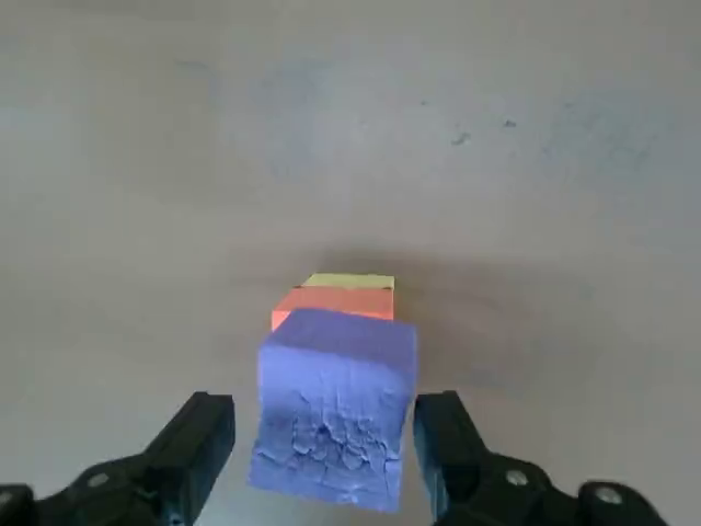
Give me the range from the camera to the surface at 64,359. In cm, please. I'd estimate 36.5 centimetres.
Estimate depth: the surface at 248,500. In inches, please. Maybe 14.6 inches.
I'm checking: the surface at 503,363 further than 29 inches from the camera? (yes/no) no
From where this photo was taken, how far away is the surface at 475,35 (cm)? I'd estimate 29.1 centimetres.
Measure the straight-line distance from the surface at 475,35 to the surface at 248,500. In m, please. ~0.414 metres
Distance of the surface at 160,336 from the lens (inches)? I'd estimate 13.8 inches.
